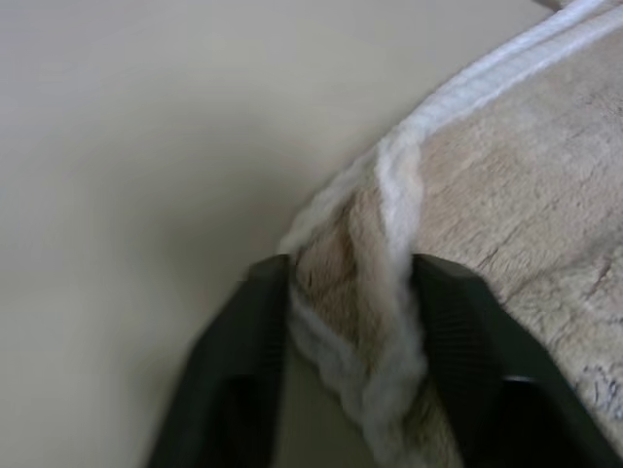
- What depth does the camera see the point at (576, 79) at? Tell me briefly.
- The distance from the camera to the point at (576, 79) is 0.145 m.
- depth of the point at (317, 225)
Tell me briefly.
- Looking through the camera, the point at (317, 225) is about 0.106 m away.
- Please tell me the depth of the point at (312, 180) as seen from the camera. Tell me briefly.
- The distance from the camera to the point at (312, 180) is 0.117 m.
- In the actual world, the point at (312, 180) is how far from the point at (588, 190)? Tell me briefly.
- The Euclidean distance from the point at (312, 180) to the point at (588, 190) measures 0.084 m.
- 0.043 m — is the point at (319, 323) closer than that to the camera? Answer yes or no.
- no
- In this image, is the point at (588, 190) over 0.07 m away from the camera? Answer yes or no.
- yes
